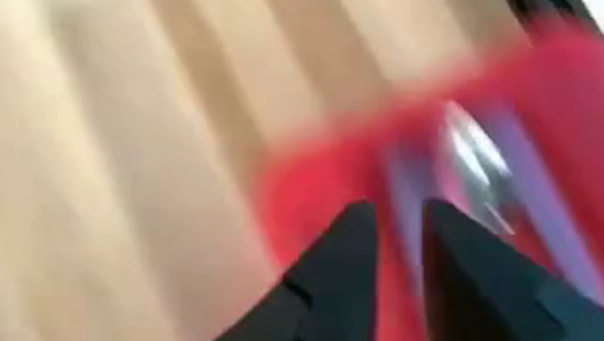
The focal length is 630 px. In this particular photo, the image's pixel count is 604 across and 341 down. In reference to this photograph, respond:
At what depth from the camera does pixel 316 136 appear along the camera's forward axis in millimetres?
259

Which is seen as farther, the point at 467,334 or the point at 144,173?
the point at 144,173

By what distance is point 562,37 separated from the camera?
201 mm

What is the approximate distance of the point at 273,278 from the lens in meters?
0.25

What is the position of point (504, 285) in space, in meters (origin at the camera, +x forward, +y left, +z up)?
(0.072, -0.023, -0.013)

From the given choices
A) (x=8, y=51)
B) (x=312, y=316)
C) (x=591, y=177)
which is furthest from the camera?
(x=8, y=51)

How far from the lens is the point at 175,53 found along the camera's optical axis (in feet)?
0.86

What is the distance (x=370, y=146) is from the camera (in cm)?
25.7

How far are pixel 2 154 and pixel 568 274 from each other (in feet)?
0.74

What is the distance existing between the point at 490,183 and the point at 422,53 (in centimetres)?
6.3

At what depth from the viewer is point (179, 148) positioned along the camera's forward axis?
0.26 meters

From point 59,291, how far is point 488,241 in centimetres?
20.2

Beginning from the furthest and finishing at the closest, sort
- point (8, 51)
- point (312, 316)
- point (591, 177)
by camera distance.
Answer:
point (8, 51) > point (591, 177) > point (312, 316)

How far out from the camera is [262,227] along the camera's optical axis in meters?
0.25

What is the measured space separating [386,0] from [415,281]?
120 mm

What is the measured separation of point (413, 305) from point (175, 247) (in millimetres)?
96

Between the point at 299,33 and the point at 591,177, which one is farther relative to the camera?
the point at 299,33

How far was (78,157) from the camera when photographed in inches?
10.03

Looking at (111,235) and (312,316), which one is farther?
(111,235)

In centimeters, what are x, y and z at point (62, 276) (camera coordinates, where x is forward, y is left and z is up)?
(24.8, 9.0, -3.9)

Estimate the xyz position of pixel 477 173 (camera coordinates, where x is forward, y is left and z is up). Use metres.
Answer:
(0.248, -0.070, -0.001)

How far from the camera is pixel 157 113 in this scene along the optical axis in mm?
259

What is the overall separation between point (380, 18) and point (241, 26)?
6.0 cm
